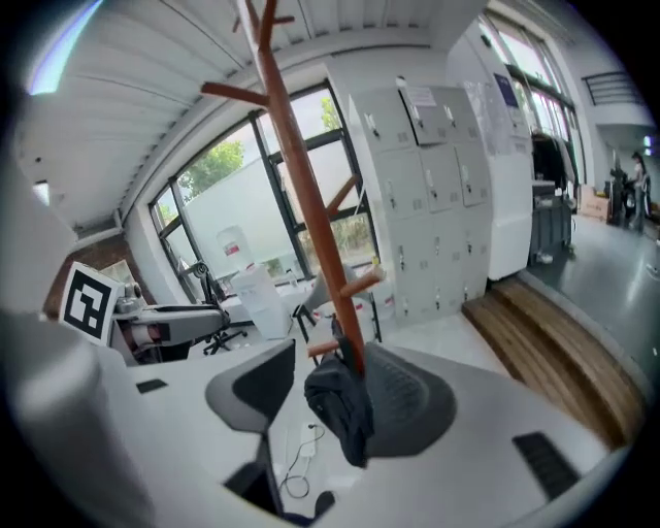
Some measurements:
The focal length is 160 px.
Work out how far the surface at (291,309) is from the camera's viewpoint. 73.3 inches
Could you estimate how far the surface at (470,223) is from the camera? 36.8 inches
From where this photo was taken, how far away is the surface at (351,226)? 71.5 inches
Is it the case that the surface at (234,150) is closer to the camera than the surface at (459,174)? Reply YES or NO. NO
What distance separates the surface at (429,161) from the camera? 32.3 inches
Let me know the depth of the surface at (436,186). 34.6 inches
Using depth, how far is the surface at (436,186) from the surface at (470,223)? 16.3 inches
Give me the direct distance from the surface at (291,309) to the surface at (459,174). 83.4 inches
